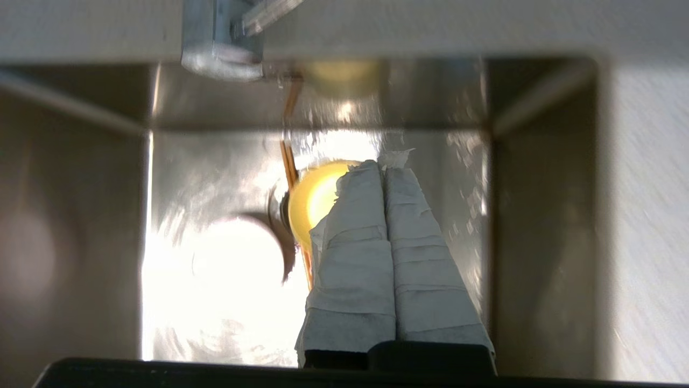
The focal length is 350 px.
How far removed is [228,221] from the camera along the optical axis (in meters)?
0.485

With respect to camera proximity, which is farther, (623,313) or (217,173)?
(217,173)

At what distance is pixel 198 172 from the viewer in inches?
19.47

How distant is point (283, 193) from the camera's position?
0.484m

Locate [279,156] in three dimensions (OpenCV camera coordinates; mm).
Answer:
(-94, -55, 486)

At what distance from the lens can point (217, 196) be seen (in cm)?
49.3

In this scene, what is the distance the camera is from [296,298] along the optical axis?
0.479m

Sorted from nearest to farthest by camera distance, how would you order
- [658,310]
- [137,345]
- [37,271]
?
1. [658,310]
2. [37,271]
3. [137,345]

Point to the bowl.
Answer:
[311,202]

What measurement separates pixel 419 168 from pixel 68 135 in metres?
0.419

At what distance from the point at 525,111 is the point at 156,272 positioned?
52.2cm

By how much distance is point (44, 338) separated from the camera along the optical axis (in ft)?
1.177

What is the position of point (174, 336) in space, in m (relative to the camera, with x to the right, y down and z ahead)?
(-0.245, 0.201, 0.491)

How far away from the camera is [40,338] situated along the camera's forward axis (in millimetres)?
355

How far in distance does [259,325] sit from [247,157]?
23.6cm

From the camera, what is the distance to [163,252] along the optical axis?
497 millimetres

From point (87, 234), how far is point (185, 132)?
0.591ft

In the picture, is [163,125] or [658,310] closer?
[658,310]
